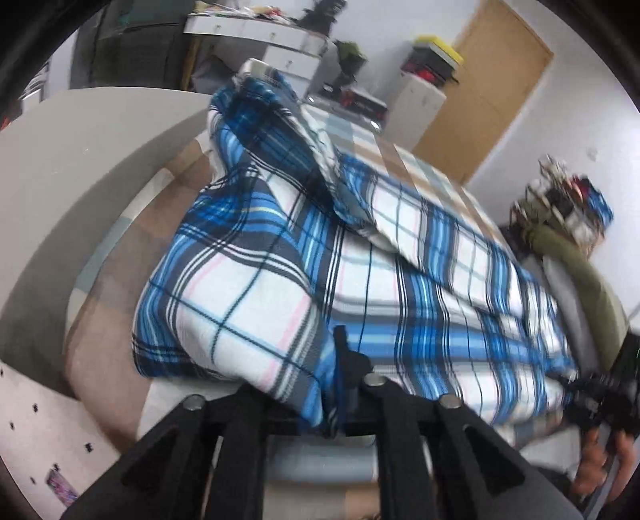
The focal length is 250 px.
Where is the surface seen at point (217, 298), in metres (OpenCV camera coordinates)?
(-0.039, 0.009, 0.087)

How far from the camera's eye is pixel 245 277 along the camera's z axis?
0.094 metres

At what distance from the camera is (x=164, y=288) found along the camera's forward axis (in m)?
0.092

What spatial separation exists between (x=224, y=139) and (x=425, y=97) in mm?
1578

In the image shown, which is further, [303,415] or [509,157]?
[509,157]

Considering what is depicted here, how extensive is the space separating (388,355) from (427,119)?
1.632m

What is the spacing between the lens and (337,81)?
136.4 centimetres

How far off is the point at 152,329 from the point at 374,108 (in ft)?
4.588

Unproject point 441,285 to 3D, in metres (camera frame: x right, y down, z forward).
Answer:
(0.118, 0.011, 0.218)

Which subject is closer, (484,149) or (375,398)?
(375,398)

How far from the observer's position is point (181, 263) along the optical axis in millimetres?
98

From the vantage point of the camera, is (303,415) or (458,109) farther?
(458,109)

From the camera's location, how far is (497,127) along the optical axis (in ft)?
5.257

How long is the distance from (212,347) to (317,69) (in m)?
1.590

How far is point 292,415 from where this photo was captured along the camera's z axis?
71 millimetres

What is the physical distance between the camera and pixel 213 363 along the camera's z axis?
8.0cm

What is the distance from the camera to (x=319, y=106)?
109.7cm
